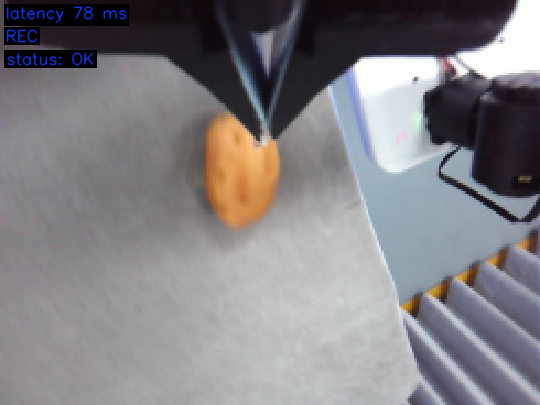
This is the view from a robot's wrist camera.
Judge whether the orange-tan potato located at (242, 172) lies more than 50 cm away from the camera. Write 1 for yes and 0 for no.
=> 0
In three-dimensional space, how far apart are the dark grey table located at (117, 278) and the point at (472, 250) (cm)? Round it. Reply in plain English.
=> distance from the dark grey table located at (117, 278) to the point at (472, 250) is roughly 147 cm
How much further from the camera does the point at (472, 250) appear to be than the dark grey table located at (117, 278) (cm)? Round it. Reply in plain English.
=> Measured from the camera, the point at (472, 250) sits behind the dark grey table located at (117, 278) by 112 cm.
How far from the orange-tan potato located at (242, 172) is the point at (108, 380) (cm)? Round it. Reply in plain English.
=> The orange-tan potato located at (242, 172) lies at a distance from the point at (108, 380) of about 28 cm.
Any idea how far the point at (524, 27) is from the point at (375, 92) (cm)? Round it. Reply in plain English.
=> The point at (375, 92) lies at a distance from the point at (524, 27) of about 17 cm.
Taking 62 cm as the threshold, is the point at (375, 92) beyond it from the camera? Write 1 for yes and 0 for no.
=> 0
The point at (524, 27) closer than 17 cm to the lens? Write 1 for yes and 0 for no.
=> 0
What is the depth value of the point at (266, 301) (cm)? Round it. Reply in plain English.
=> The estimated depth of the point at (266, 301) from the camera is 42 cm.
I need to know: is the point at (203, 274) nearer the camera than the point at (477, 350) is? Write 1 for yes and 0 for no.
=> 1
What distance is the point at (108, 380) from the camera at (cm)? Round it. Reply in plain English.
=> The distance from the camera to the point at (108, 380) is 40 cm.
